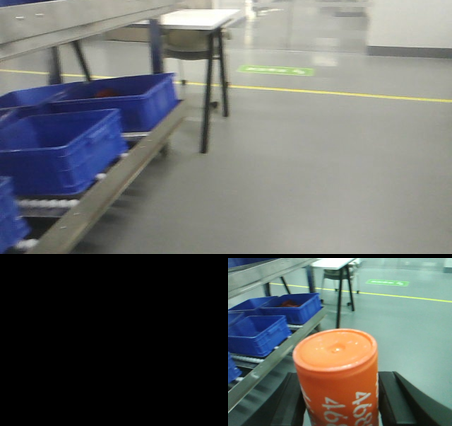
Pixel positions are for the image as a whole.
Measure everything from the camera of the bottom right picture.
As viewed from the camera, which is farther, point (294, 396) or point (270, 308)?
point (270, 308)

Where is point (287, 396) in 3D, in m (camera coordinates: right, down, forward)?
(-0.028, 0.032, 0.094)

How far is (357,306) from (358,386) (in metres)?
2.665

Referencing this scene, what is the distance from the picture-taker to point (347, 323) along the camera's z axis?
2.287m

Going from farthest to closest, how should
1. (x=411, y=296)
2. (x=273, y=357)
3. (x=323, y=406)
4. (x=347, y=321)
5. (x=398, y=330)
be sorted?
1. (x=411, y=296)
2. (x=347, y=321)
3. (x=398, y=330)
4. (x=273, y=357)
5. (x=323, y=406)

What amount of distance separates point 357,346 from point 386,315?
236.8cm

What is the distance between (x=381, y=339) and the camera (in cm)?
193.9

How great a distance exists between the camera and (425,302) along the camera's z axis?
2566 millimetres

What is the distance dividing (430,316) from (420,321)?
181 millimetres

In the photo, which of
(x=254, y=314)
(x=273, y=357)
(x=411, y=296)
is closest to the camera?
(x=273, y=357)

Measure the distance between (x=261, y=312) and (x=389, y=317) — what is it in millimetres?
1567

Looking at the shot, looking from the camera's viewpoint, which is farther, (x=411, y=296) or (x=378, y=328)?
(x=411, y=296)

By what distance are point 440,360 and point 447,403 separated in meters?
0.437

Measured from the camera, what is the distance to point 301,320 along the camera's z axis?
5.100 ft

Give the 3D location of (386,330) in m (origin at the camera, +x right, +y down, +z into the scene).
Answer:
(0.562, -0.075, 2.086)

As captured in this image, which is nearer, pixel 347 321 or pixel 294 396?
pixel 294 396

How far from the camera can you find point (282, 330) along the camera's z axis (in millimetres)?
1278

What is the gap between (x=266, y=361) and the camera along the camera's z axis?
3.770ft

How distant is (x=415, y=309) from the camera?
2439 millimetres

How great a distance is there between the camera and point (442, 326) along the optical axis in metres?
2.045

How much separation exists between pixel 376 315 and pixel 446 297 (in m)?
1.181

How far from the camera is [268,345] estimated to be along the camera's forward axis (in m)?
1.170

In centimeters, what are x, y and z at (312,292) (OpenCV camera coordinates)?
(-27.7, -45.1, 177.3)
